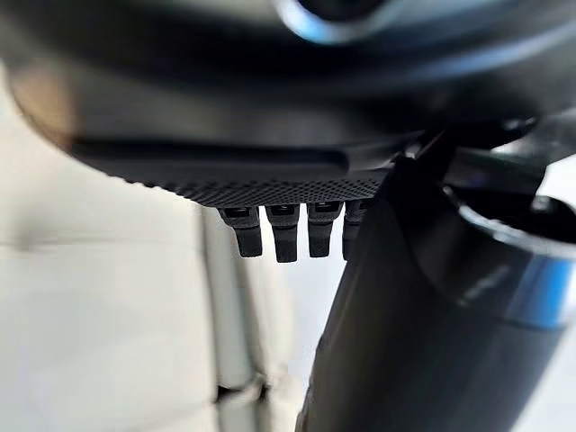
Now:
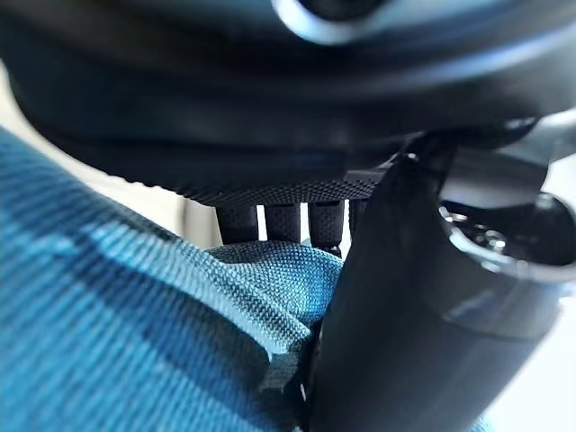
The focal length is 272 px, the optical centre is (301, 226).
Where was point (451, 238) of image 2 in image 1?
moved
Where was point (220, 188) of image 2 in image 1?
on the gripper
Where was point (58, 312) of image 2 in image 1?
out of view
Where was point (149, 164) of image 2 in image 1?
on the gripper
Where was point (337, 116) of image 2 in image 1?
on the gripper
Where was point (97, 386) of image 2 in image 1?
out of view
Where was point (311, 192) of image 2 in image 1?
on the gripper
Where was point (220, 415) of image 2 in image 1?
out of view
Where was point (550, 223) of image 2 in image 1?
on the gripper
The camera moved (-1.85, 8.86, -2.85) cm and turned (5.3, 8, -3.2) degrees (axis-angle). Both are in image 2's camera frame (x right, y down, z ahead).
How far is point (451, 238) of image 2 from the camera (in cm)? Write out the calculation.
In image 1: it moved, so can't triangulate
Depth by eye ~ 5.0 cm
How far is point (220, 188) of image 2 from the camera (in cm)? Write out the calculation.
In image 1: it moves with the camera, so can't triangulate
Depth by eye ~ 8.2 cm
